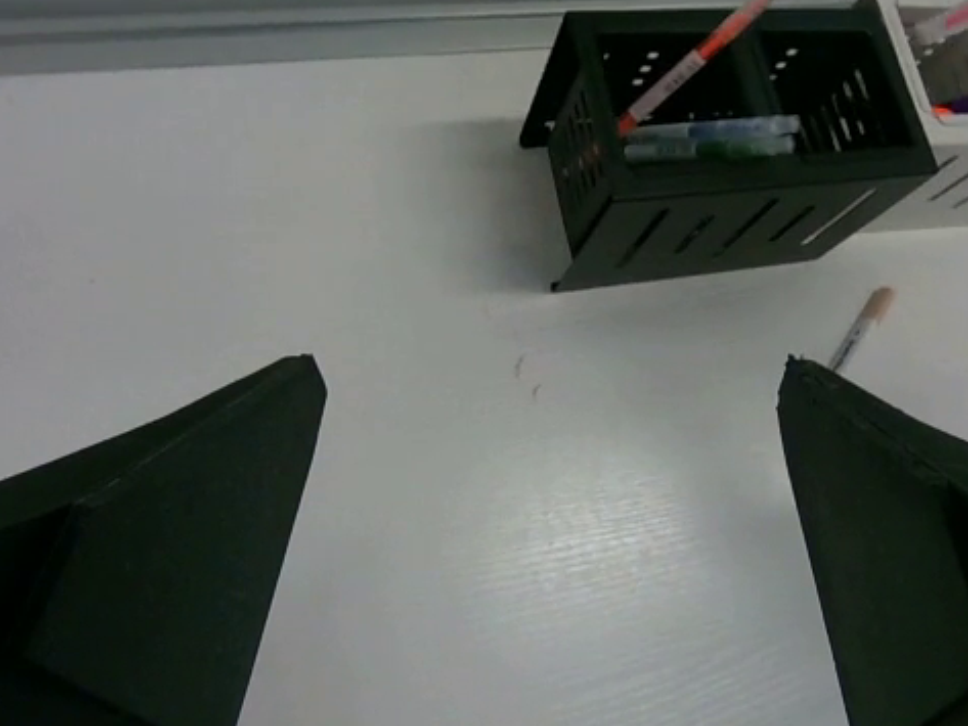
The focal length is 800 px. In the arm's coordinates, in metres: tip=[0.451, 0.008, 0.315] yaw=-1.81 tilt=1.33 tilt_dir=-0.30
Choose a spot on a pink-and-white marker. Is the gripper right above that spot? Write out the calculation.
Pink-and-white marker: pixel (932, 29)
Spot straight below the gripper: (432, 561)
Gap right in the image: about 0.274 m
Gap up in the image: about 0.302 m
Image right, in the arm's axes = (cos(yaw), sin(yaw)) = (cos(-1.81), sin(-1.81)) = (-0.237, -0.972)
Image up, in the arm's axes = (-sin(yaw), cos(yaw)) = (0.972, -0.237)
Move = gap right * image right + gap up * image up = 0.274 * (-0.237, -0.972) + 0.302 * (0.972, -0.237) = (0.229, -0.338) m
New position = tip + move = (0.451, 0.008) + (0.229, -0.338) = (0.680, -0.330) m
Length of the move = sqrt(0.229^2 + (-0.338)^2) = 0.408 m
Lined up (within 0.02 m)? 0.408 >= 0.02, so no
